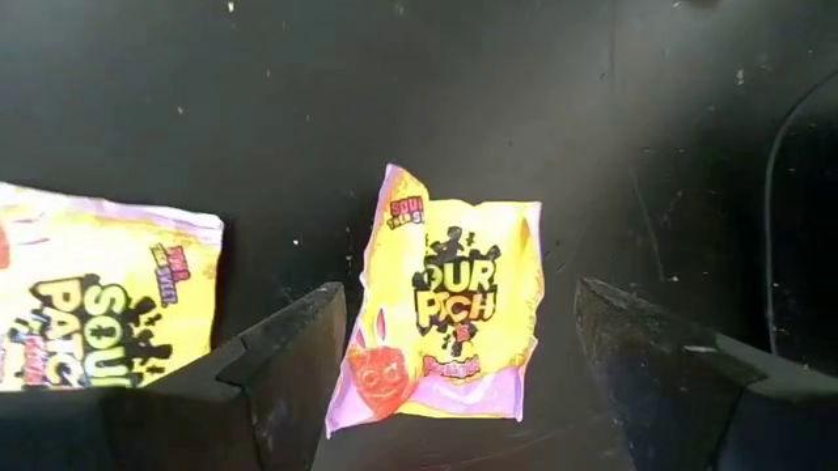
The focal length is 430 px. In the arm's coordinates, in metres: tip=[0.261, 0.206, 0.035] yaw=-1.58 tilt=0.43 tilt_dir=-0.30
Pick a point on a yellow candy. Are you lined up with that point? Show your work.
Yellow candy: pixel (451, 314)
Where the gripper would land: (443, 297)
Error right in the image ~ 0.002 m
Error up in the image ~ -0.005 m
Image right, in the arm's axes = (cos(yaw), sin(yaw)) = (cos(-1.58), sin(-1.58)) = (-0.009, -1.000)
Image up, in the arm's axes = (-sin(yaw), cos(yaw)) = (1.000, -0.009)
Move = error right * image right + error up * image up = 0.002 * (-0.009, -1.000) + (-0.005) * (1.000, -0.009) = (-0.005, -0.002) m
Goal = tip + move = (0.261, 0.206) + (-0.005, -0.002) = (0.256, 0.204) m
Distance to move = sqrt((-0.005)**2 + (-0.002)**2) = 0.005 m
Lined up (within 0.02 m)? 0.005 < 0.02, so yes
